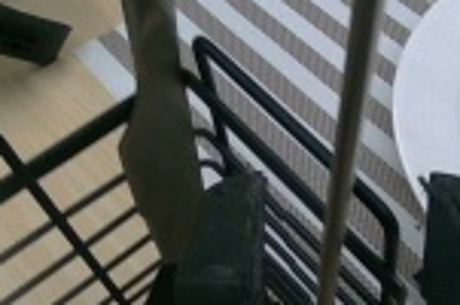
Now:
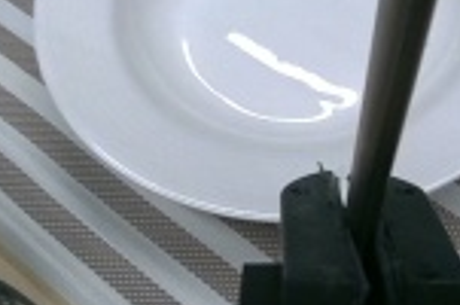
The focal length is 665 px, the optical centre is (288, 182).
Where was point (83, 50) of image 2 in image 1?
[441, 154]
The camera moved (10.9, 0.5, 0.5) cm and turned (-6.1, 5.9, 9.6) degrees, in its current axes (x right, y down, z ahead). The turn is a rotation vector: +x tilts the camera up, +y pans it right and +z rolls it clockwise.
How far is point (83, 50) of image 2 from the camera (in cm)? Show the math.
Same point in image 1: (441, 154)
Lens distortion: small
Corrected for the turn = (441, 154) rotated by (6.1, -5.9, -9.6) degrees = (359, 64)
Disparity in x = 359 - 83 = 276 px
Pixels from centre = 359 - 288 = 71 px
Depth = (focal length * move right - pixels from centre * move ahead) / disparity = (665 * 10.9 - 71 * 0.5) / 276 = (7248.5 - 35.5) / 276 = 7213 / 276 = 26.1 cm
